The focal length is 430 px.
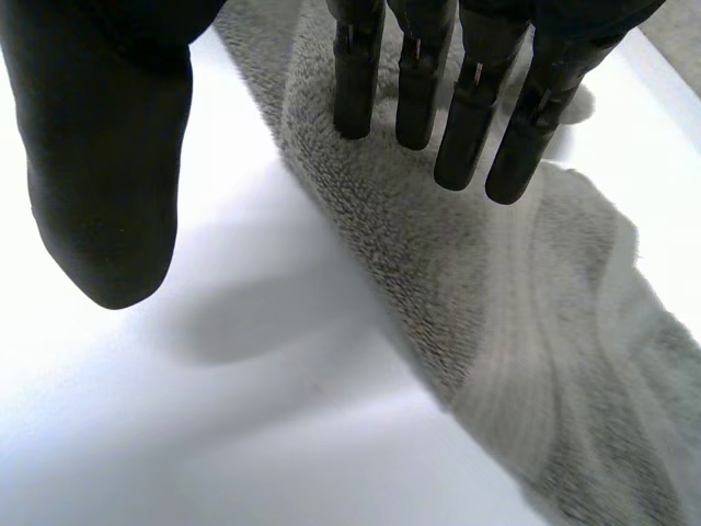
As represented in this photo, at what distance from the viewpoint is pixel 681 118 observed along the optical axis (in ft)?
1.80

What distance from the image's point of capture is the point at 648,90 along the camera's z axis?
560mm

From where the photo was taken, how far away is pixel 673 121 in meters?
0.54
